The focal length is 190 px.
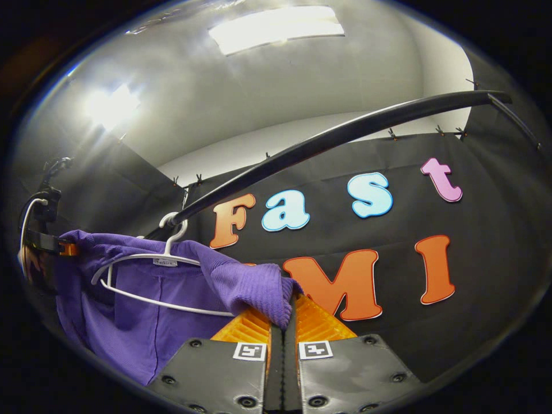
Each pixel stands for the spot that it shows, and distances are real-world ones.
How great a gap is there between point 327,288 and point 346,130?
0.64 metres

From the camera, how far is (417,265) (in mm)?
510

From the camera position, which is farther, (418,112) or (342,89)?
(342,89)

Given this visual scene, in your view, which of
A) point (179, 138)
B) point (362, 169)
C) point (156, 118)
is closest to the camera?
point (362, 169)

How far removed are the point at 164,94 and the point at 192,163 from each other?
105.4cm

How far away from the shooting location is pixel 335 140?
14.6 centimetres

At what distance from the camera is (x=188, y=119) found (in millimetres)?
1801

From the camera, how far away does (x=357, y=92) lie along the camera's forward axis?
144.3 cm

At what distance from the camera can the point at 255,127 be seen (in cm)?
201.0

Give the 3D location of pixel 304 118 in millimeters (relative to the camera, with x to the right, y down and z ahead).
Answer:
(318, -1143, 1866)

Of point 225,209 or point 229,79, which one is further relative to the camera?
point 229,79

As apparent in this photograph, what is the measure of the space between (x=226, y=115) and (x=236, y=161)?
752 millimetres

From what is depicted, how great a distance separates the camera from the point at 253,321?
0.306ft

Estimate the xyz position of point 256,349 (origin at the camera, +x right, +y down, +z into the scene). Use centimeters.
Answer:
(-0.9, 7.4, 6.0)

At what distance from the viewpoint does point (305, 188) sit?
918mm

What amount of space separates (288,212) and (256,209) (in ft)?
0.61

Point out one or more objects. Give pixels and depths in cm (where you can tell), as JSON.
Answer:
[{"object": "purple garment", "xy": [141, 322]}, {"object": "white hanger", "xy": [168, 248]}, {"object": "dark clothes rail", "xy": [325, 137], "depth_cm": 14.8}]

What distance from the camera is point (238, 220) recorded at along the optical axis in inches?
37.84
